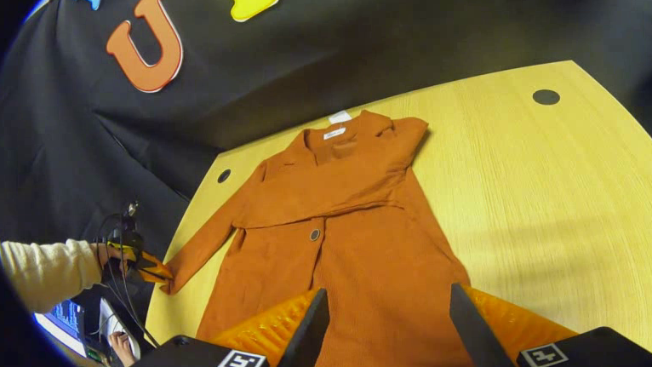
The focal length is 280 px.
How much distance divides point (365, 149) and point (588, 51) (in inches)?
23.95

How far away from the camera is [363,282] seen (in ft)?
1.084

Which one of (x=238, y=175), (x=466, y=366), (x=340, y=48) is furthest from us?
(x=238, y=175)

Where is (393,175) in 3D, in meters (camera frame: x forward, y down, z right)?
(0.420, -0.013, 0.106)

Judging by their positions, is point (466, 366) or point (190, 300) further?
point (190, 300)

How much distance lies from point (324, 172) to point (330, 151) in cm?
8.2

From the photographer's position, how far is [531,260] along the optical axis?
23.3cm

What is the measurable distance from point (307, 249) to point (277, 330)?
12.52 inches

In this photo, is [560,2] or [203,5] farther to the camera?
[203,5]

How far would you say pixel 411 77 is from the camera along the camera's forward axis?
0.560m

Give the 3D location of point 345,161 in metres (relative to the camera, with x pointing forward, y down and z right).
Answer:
(0.524, -0.048, 0.036)

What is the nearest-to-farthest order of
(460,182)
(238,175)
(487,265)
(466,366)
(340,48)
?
(466,366) < (487,265) < (460,182) < (340,48) < (238,175)

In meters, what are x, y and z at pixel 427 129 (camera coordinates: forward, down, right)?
(0.485, -0.119, 0.192)

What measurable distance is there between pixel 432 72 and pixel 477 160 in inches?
11.56

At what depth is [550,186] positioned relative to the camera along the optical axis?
272 millimetres

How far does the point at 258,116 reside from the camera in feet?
2.422

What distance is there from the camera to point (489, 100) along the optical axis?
1.464ft

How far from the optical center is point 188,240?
672 mm

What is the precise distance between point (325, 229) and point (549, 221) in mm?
328

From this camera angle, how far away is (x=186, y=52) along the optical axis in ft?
1.758

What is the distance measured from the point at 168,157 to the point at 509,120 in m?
1.103

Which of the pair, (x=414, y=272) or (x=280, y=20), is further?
(x=280, y=20)

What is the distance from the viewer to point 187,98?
674mm
